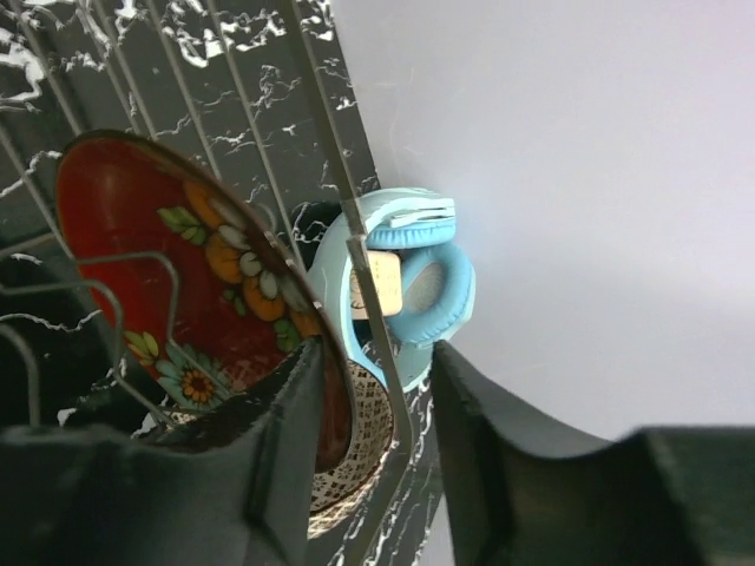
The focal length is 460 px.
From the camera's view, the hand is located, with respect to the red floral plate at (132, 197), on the right.
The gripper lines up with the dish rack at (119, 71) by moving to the left.
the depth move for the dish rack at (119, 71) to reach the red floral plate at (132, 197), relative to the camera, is closer
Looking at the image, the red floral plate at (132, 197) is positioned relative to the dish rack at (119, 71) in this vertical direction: down.
